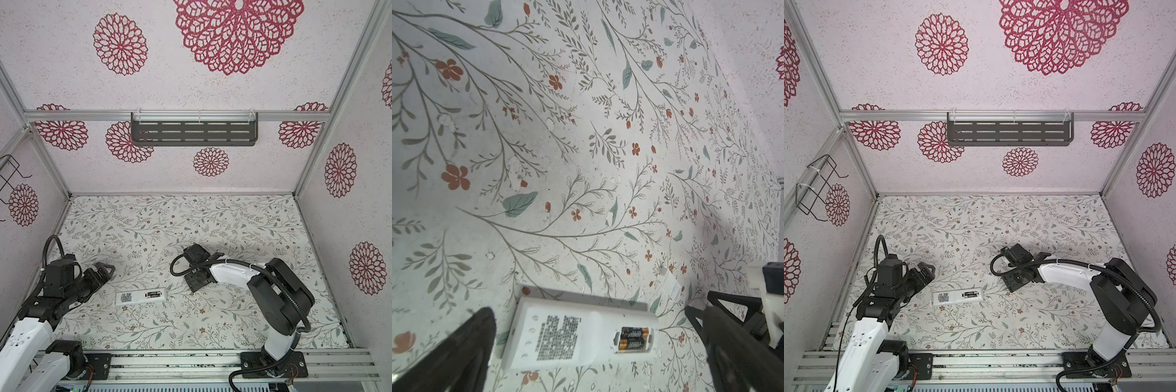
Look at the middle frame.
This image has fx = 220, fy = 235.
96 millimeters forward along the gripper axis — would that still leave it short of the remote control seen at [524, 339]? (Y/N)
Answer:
N.
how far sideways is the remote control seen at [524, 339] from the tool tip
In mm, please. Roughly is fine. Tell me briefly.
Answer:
Estimate: 59 millimeters left.
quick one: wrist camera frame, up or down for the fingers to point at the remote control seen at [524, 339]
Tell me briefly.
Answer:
Camera frame says down.
